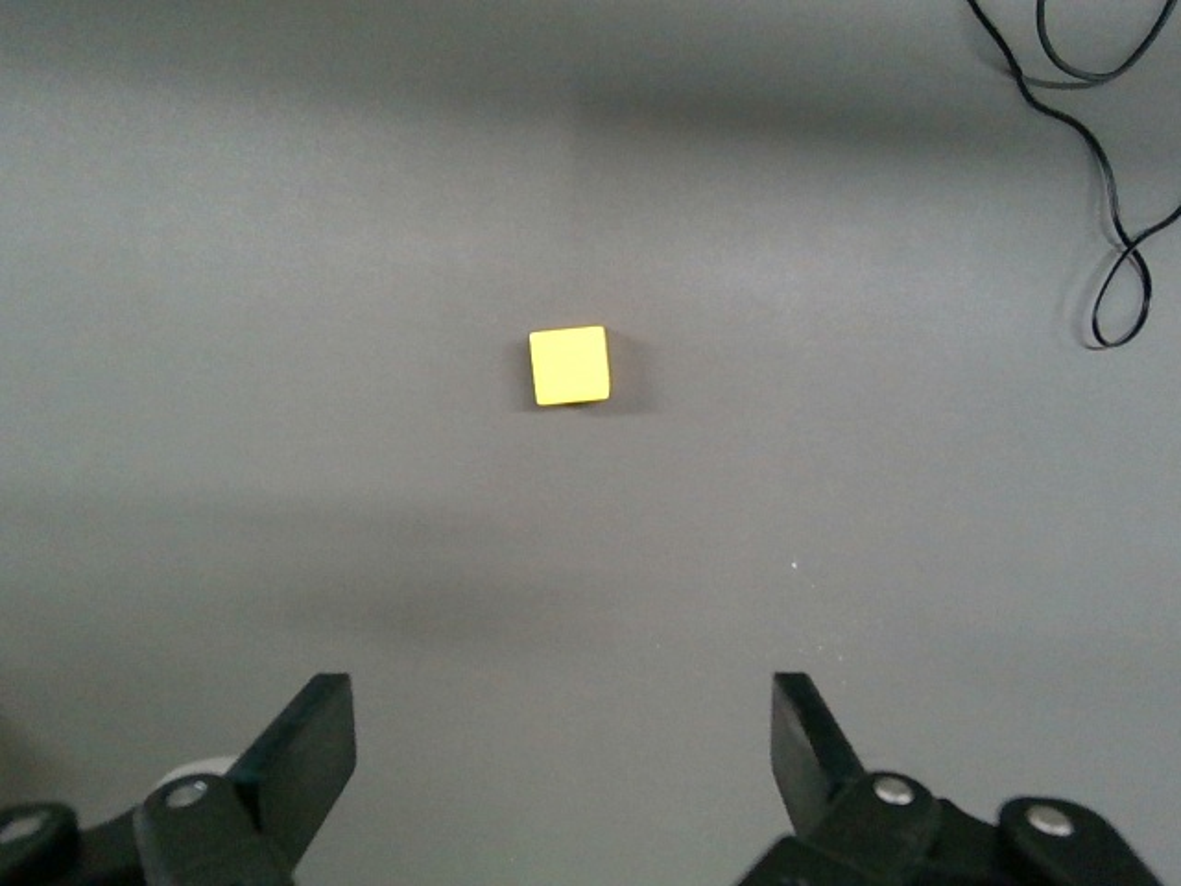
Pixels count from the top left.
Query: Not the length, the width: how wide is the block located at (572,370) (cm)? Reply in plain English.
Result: The block located at (572,370) measures 5.0 cm across.
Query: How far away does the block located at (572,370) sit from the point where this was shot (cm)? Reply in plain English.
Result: In this image, the depth of the block located at (572,370) is roughly 48.7 cm.
